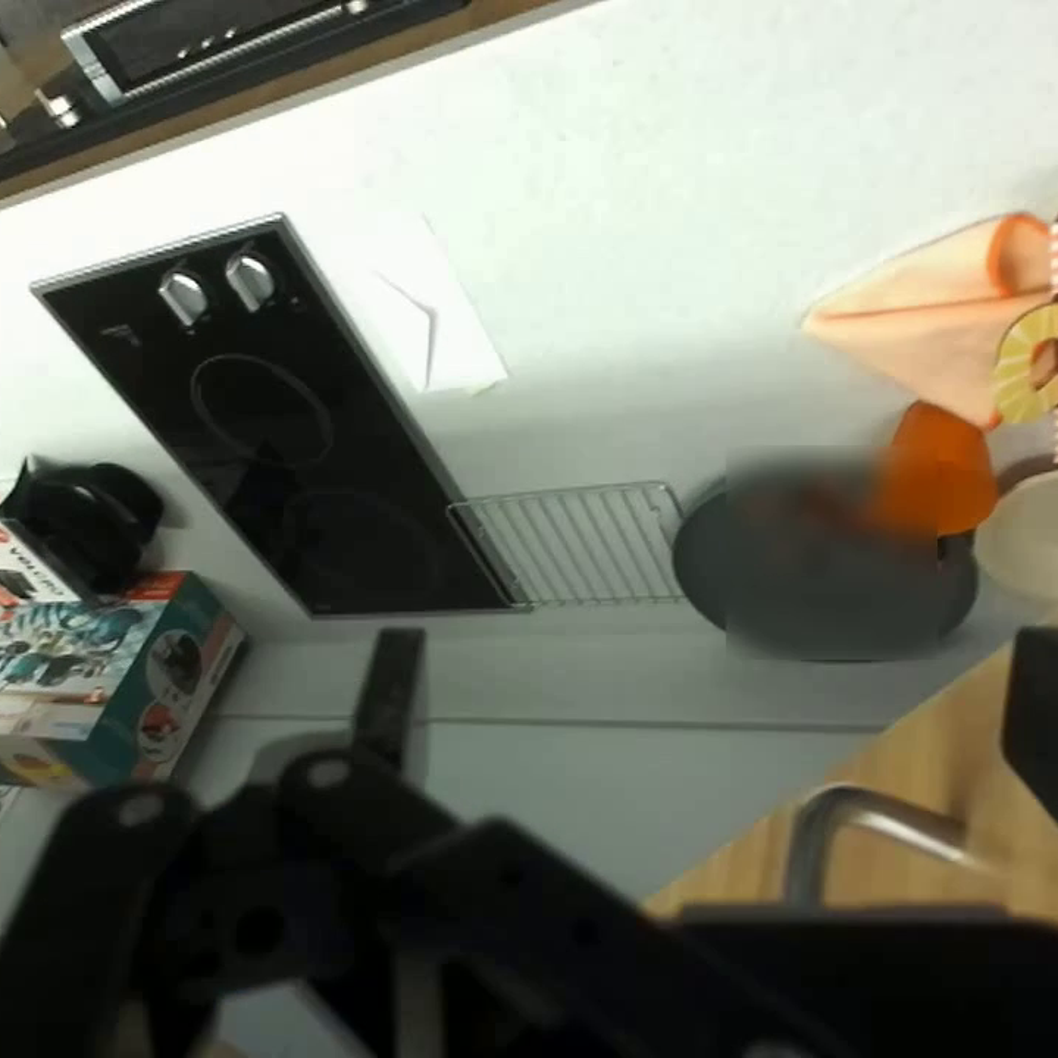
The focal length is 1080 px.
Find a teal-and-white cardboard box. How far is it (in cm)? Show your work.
Location: (87, 685)
Opposite edges: (26, 784), (156, 574)
Span in the image = sqrt((156 - 26)^2 + (784 - 574)^2) = 247 px
Real span: about 29.6 cm
Distance = focal length * real span / span in the image = 1080 * 29.6 / 247 = 129.4 cm
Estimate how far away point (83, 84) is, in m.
1.217
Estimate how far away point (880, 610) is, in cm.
96.6
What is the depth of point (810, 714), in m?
1.010
